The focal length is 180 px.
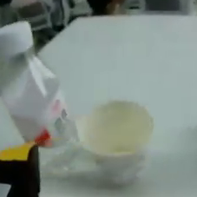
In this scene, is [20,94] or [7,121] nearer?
[20,94]

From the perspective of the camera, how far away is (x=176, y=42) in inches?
18.79

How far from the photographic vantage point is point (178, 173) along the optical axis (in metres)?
0.188

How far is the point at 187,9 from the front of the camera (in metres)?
1.332

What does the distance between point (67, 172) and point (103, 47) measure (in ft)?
1.228

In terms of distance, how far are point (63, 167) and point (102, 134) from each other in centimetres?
9.2

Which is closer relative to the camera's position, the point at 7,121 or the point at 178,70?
the point at 7,121

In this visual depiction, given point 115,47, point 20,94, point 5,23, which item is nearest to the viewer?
point 20,94

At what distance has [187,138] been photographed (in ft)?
0.736

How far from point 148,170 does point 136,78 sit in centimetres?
20.2

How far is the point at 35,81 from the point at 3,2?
3.245 metres

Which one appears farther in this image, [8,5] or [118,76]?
[8,5]

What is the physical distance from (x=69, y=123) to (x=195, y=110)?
0.643 feet

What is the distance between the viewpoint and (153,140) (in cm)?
23.4

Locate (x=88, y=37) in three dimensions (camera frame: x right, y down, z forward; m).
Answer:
(-0.039, -0.197, 0.585)

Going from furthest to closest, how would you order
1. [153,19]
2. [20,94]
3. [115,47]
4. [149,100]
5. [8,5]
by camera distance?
[8,5] → [153,19] → [115,47] → [149,100] → [20,94]

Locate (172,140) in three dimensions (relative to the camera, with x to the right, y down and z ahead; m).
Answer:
(0.095, 0.058, 0.228)

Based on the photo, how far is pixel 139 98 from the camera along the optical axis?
0.308 metres

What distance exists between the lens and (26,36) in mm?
131

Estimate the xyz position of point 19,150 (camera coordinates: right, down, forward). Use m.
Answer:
(-0.050, 0.033, 0.103)

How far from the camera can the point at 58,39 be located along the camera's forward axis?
0.615 metres

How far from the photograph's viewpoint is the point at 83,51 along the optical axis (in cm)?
49.8

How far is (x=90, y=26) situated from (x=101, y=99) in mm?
474
